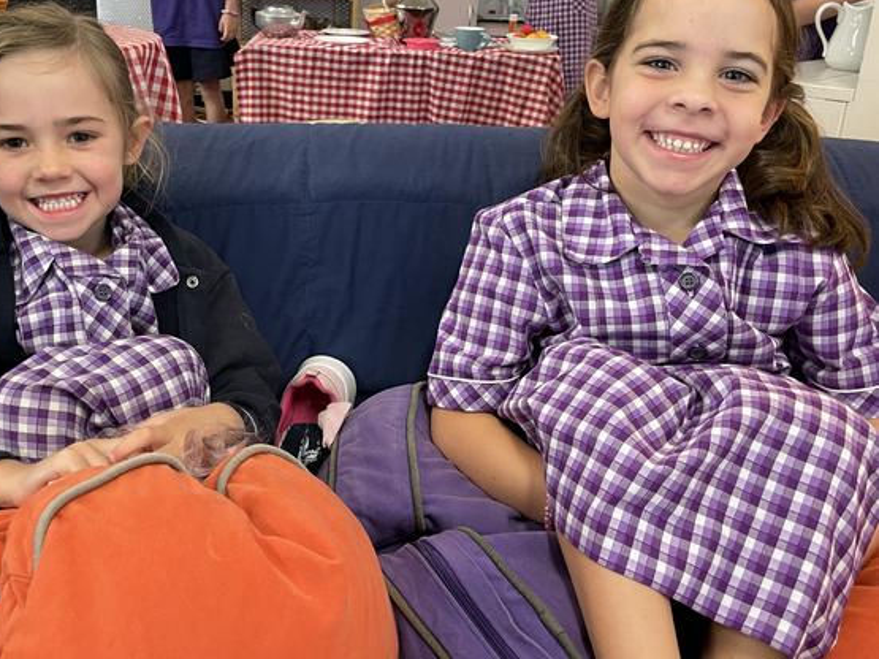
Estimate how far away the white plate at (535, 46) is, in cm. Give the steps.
Endpoints: (506, 44), (557, 45)
Physical span: about 16.1 cm
Apparent span = sqrt((557 - 506)^2 + (45 - 44)^2) = 51 px
Focal length: about 870 px
Distance = focal length * physical span / apparent span = 870 * 16.1 / 51 = 274.6 cm
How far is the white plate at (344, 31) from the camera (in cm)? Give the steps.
Endpoints: (320, 31), (370, 32)
Physical span: about 17.2 cm
Apparent span = sqrt((370 - 320)^2 + (32 - 31)^2) = 50 px
Distance = focal length * physical span / apparent span = 870 * 17.2 / 50 = 299.3 cm
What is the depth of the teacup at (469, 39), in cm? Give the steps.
Endpoints: (454, 38), (488, 38)
Physical span: about 10.7 cm
Apparent span = 488 - 454 = 34 px
Distance = focal length * physical span / apparent span = 870 * 10.7 / 34 = 273.8 cm
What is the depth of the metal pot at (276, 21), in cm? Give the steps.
Endpoints: (254, 21), (305, 21)
Physical span: about 16.4 cm
Apparent span = 305 - 254 = 51 px
Distance = focal length * physical span / apparent span = 870 * 16.4 / 51 = 279.8 cm
